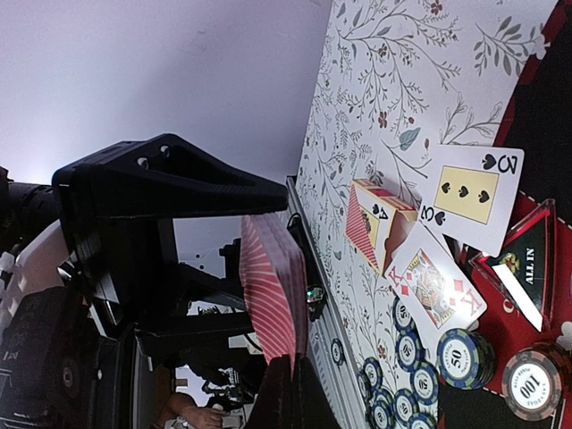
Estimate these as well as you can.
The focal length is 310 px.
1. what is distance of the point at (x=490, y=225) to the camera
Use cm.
15.1 centimetres
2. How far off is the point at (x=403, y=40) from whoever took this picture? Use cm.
24.0 centimetres
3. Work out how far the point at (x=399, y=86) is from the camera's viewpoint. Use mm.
254 millimetres
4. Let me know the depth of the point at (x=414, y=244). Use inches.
8.8 inches
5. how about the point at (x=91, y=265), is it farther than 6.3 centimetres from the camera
yes
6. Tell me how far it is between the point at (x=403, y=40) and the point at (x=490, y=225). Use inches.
7.5 inches
